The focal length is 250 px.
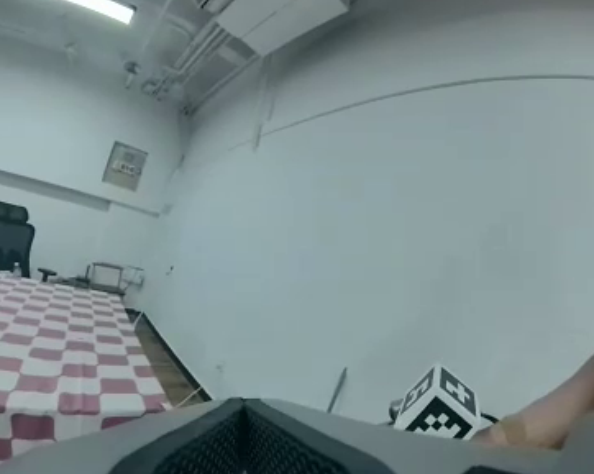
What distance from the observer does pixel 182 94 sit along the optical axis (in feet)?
9.433

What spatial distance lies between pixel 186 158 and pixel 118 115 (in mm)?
1039

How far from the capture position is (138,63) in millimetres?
2188

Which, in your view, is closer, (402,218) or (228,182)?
(402,218)

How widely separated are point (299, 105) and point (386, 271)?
137.2 centimetres

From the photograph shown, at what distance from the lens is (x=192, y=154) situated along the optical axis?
2920mm

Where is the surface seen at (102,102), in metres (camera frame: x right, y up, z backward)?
(-2.257, 1.798, -2.357)

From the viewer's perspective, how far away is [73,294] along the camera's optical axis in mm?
825

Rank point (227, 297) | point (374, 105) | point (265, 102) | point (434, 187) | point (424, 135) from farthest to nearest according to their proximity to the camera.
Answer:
point (265, 102) > point (227, 297) > point (374, 105) > point (424, 135) > point (434, 187)

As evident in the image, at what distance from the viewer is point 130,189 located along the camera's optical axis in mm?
2716

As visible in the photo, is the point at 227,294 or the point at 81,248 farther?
the point at 81,248

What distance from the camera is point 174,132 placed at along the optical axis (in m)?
3.076

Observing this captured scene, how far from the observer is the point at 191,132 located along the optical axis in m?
3.221

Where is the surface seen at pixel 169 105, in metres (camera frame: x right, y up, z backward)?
(-1.634, 1.878, -2.995)

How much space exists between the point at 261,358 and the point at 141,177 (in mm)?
2785

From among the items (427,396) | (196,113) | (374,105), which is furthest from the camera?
(196,113)

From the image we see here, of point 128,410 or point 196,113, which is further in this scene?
point 196,113

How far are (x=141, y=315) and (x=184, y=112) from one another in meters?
2.902

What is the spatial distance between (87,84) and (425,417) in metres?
3.881

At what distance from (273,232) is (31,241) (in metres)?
2.105

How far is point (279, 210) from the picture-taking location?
62.64 inches

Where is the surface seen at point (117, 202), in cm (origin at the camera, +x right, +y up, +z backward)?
(-220.1, 51.6, -261.1)

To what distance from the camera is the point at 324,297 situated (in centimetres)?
120.0
